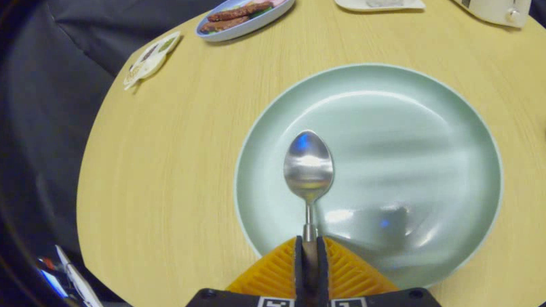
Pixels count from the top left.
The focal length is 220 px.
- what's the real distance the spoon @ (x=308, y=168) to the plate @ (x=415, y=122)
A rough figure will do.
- 102 millimetres.
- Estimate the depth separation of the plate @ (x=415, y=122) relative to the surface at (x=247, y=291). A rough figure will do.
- 74 millimetres.
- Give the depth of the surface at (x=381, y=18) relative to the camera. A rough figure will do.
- 224 millimetres.
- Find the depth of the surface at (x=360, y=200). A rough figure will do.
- 151 millimetres.
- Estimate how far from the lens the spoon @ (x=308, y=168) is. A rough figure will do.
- 168 millimetres.
